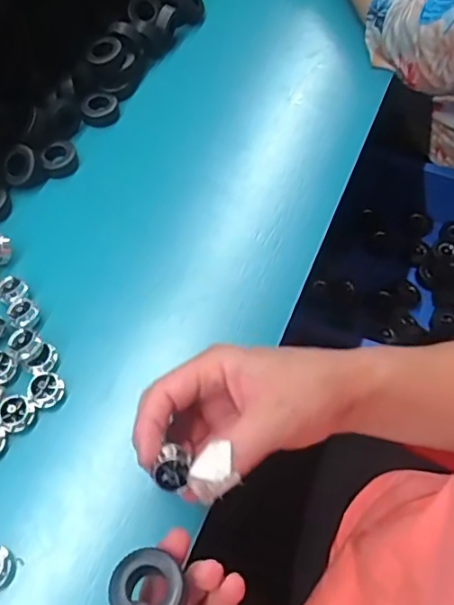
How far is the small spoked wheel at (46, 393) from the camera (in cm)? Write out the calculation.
Edges: (27, 390), (65, 390)
Actual span ≈ 2.7 cm
Span in the image = 65 − 27 = 38 px
Focal length ≈ 560 px
Depth = focal length × actual span / span in the image = 560 × 2.7 / 38 = 39.8 cm
